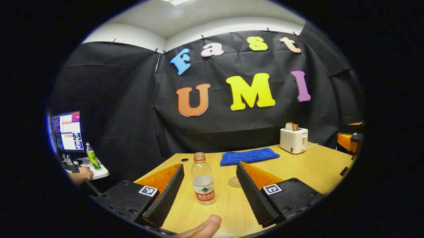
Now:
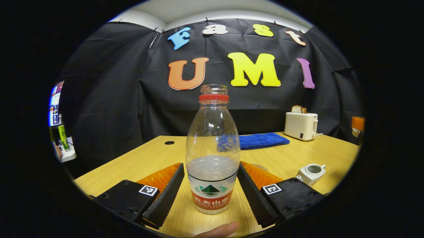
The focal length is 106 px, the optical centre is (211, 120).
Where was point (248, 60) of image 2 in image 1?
[244, 84]
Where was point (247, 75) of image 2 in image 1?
[244, 98]
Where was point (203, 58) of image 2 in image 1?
[205, 84]
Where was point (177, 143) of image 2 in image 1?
[190, 160]
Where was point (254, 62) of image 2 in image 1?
[250, 85]
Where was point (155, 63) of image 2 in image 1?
[164, 90]
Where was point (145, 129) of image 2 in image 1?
[163, 149]
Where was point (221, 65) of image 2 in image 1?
[221, 91]
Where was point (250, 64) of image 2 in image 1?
[246, 87]
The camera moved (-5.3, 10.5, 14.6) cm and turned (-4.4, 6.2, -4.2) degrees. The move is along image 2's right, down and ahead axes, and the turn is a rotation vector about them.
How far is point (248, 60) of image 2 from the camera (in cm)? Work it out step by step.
In image 1: (244, 84)
Lens distortion: too large to triangulate
Depth ~ 57.5 cm
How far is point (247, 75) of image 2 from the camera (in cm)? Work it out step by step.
In image 1: (244, 98)
Lens distortion: too large to triangulate
Depth ~ 58.6 cm
